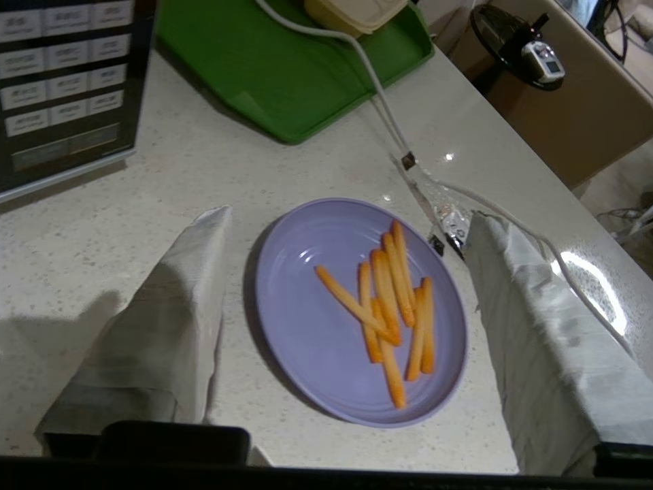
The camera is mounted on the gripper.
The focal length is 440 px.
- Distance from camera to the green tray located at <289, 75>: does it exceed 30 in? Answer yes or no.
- no
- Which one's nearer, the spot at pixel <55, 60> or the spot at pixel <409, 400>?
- the spot at pixel <55, 60>
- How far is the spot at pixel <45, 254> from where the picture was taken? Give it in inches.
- approximately 11 in
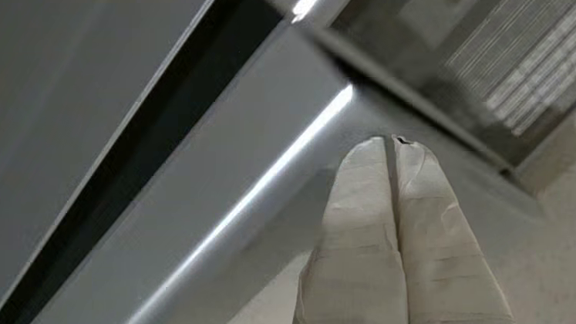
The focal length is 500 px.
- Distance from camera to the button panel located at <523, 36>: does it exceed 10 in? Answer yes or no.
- no
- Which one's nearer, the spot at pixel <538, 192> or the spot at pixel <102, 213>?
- the spot at pixel <102, 213>
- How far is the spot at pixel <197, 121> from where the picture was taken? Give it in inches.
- approximately 6 in
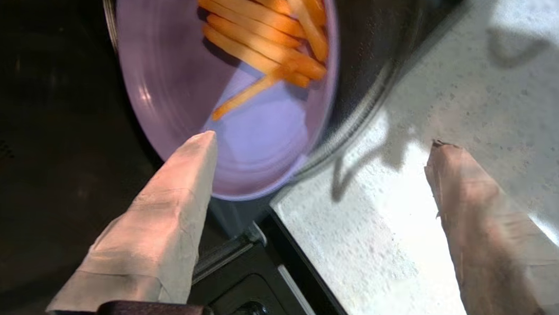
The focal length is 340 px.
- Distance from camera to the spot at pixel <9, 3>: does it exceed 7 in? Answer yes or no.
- yes
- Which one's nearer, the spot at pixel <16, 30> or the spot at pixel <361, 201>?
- the spot at pixel <361, 201>
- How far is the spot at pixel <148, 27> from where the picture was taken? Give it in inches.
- approximately 10 in
